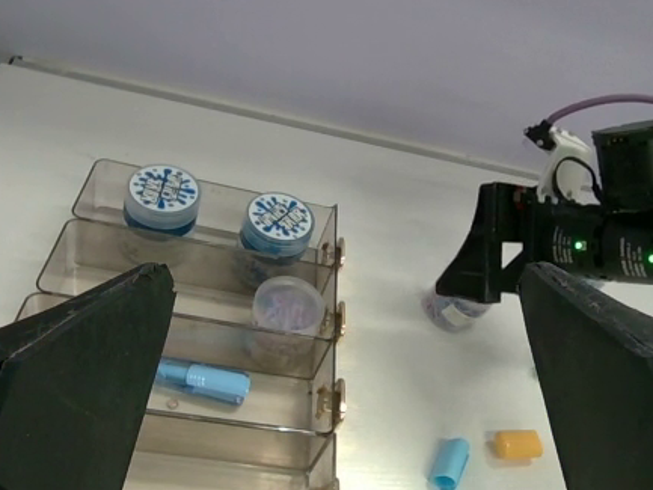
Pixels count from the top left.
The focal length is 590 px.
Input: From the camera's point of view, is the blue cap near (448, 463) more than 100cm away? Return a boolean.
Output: false
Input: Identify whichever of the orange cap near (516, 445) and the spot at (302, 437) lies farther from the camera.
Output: orange cap near (516, 445)
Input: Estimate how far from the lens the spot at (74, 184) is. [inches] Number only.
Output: 23.3
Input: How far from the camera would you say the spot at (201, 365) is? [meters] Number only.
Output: 0.478
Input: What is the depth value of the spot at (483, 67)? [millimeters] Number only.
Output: 743
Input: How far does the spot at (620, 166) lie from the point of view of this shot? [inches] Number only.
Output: 15.7
